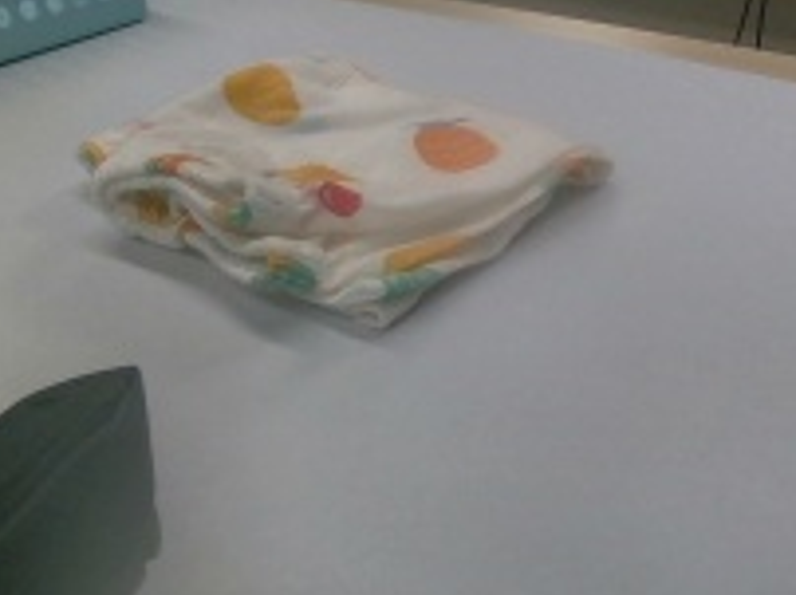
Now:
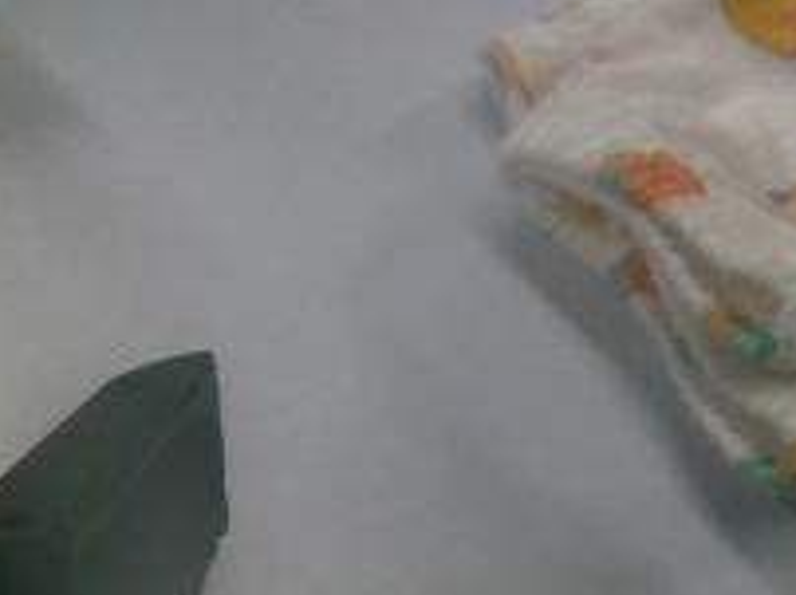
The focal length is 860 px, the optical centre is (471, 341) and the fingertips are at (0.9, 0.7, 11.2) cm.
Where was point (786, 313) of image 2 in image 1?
[249, 186]
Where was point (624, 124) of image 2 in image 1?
[162, 147]
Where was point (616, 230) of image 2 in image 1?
[173, 209]
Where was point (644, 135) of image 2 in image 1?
[174, 149]
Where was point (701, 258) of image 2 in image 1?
[205, 185]
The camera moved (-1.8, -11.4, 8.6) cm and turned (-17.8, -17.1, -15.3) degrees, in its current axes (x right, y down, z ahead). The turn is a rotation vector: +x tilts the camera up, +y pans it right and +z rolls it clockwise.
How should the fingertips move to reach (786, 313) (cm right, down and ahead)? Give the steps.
In image 1: (249, 186)
Lens distortion: small
With the camera's turn undone = (249, 186) rotated by (17.8, 17.1, 15.3) degrees = (590, -132)
Shift in y = -132 - 313 = -445 px
Pixels from centre = -132 - 341 = -473 px
Depth = (focal length * move down - pixels from centre * move ahead) / shift = (860 * (-11.4) - (-473) * 8.6) / (-445) = (-9804 - (-4067.8)) / (-445) = -5736.2 / (-445) = 12.9 cm
Right of the camera = (x - centre x) * depth / focal length = (786 - 471) * 12.9 / 860 = 4.7 cm
Down from the camera = (y - centre y) * depth / focal length = (313 - 341) * 12.9 / 860 = -0.4 cm
Offset = (right, down, depth) - fingertips = (4.7, -0.4, 12.9) - (0.9, 0.7, 11.2) = (3.8, -1.1, 1.7) cm
Between the fingers? no
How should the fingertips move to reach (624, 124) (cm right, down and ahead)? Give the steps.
In image 1: (162, 147)
Lens distortion: small
With the camera's turn undone = (162, 147) rotated by (17.8, 17.1, 15.3) degrees = (511, -195)
Shift in y = -195 - 124 = -319 px
Pixels from centre = -195 - 341 = -536 px
Depth = (focal length * move down - pixels from centre * move ahead) / shift = (860 * (-11.4) - (-536) * 8.6) / (-319) = (-9804 - (-4609.6)) / (-319) = -5194.4 / (-319) = 16.3 cm
Right of the camera = (x - centre x) * depth / focal length = (624 - 471) * 16.3 / 860 = 2.9 cm
Down from the camera = (y - centre y) * depth / focal length = (124 - 341) * 16.3 / 860 = -4.1 cm
Offset = (right, down, depth) - fingertips = (2.9, -4.1, 16.3) - (0.9, 0.7, 11.2) = (2.0, -4.8, 5.1) cm
Between the fingers? no
